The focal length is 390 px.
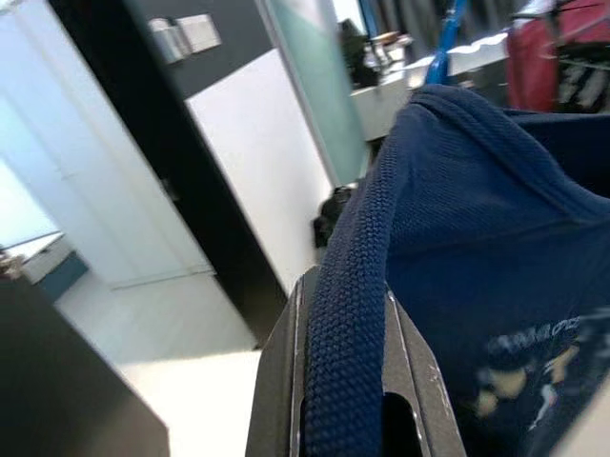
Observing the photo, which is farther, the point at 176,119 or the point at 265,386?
the point at 176,119

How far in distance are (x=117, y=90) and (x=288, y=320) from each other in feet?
3.131

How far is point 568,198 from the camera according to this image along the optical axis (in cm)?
12.4

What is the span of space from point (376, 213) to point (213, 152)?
0.903 metres

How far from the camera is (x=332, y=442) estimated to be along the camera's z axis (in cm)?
6.4

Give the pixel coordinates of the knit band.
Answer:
(354, 287)

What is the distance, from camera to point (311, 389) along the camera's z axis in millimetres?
66

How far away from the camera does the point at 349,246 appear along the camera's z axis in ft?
0.265

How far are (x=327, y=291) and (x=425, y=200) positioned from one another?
5.5 centimetres

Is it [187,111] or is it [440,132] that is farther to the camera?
[187,111]

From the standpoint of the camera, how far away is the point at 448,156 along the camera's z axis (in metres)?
0.123

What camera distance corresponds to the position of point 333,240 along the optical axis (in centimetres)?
9.1

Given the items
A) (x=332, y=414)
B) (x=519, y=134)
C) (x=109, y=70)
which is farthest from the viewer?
(x=109, y=70)

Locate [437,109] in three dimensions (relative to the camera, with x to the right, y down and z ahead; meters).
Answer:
(0.042, -0.038, 0.126)

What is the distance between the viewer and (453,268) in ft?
0.392

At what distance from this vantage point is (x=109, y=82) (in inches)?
33.87

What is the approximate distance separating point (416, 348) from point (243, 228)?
958 millimetres

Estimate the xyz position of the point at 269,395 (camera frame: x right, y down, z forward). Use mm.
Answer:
(-7, 30, 69)
